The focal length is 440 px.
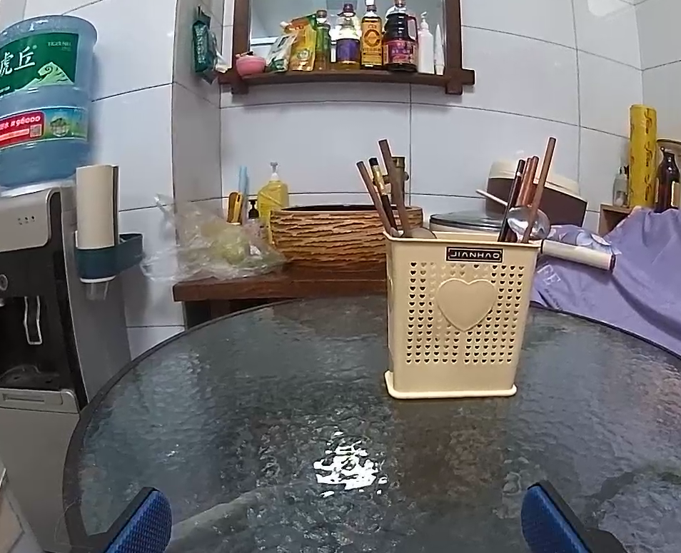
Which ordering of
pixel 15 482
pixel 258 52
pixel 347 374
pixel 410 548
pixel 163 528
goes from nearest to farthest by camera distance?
pixel 163 528 → pixel 410 548 → pixel 347 374 → pixel 15 482 → pixel 258 52

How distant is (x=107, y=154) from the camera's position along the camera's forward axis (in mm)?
947

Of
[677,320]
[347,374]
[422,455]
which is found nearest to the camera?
[422,455]

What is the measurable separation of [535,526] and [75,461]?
357mm

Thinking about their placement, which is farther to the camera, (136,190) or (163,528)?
(136,190)

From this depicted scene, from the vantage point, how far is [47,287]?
0.727 m

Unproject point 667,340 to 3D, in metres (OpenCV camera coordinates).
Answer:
(0.690, 0.098, 0.734)

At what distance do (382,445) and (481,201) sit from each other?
118.4 cm

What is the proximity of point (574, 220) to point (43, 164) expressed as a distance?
135.0 cm

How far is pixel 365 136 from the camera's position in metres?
1.338

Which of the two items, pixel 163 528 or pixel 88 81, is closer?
pixel 163 528

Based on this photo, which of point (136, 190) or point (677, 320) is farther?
point (136, 190)

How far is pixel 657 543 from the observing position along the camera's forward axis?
0.628ft

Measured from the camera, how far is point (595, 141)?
1316 millimetres

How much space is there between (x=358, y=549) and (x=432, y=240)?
25.7 cm

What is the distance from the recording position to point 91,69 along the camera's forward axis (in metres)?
0.839

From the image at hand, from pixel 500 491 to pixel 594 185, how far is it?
1.421 m

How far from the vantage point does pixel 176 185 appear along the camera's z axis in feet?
3.236

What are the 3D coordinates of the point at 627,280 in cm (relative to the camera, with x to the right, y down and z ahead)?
(64.5, -2.1, 84.2)

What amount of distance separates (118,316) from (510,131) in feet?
4.226

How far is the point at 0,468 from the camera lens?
78.7 cm

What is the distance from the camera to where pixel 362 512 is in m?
0.255

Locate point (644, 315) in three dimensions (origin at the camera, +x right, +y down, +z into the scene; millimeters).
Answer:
(662, 54, 791)
